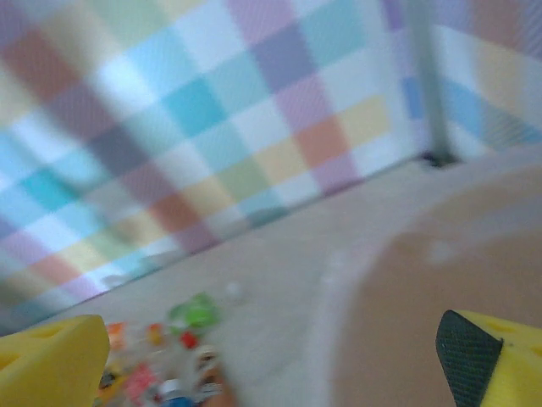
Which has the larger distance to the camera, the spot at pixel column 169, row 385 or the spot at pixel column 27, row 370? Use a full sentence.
Of the spot at pixel column 169, row 385 and the spot at pixel column 27, row 370, the one sitting further away is the spot at pixel column 169, row 385.

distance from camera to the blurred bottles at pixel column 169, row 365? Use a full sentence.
The distance from the camera to the blurred bottles at pixel column 169, row 365 is 58.2 cm.

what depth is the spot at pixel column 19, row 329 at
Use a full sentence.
Looking through the camera, the spot at pixel column 19, row 329 is about 92.4 cm away.

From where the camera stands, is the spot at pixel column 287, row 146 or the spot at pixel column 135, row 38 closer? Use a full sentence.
The nearer to the camera, of the spot at pixel column 287, row 146 and the spot at pixel column 135, row 38, is the spot at pixel column 135, row 38.

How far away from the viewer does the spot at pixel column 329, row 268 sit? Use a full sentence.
Looking through the camera, the spot at pixel column 329, row 268 is about 58.7 cm away.

